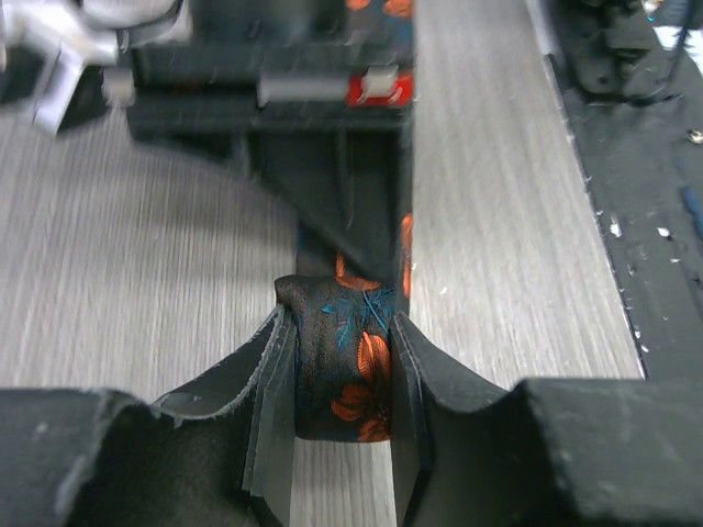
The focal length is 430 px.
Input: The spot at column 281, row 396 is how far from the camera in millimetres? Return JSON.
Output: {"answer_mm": 105}
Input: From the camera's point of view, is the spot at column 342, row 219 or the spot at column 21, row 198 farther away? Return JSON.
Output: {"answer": "spot at column 21, row 198"}
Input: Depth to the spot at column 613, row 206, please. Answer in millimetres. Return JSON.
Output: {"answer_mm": 242}
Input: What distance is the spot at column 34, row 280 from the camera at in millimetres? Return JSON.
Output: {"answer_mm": 193}
